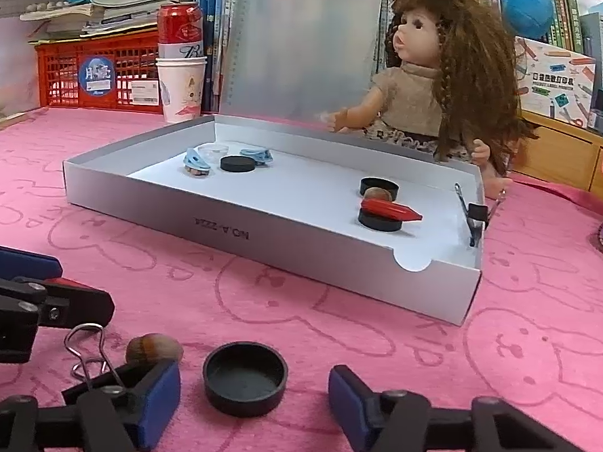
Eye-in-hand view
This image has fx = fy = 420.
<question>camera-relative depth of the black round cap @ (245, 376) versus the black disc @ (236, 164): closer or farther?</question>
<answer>Closer.</answer>
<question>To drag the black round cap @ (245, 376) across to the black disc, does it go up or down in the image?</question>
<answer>Up.</answer>
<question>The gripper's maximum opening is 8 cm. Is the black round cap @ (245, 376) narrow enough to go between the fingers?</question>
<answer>Yes.</answer>
